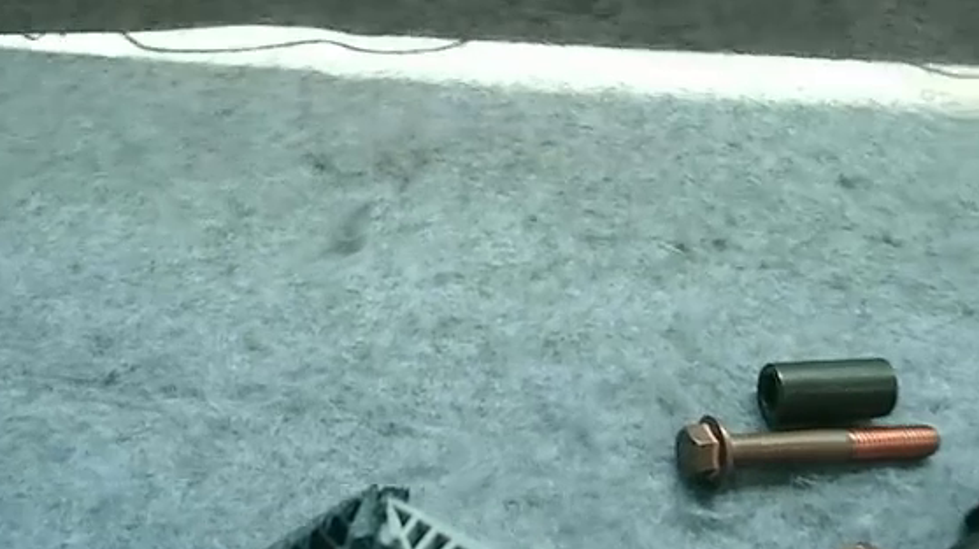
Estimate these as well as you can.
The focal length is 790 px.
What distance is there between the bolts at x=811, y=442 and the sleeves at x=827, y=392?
16 mm
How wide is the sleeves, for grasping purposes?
19 mm
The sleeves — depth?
229 mm
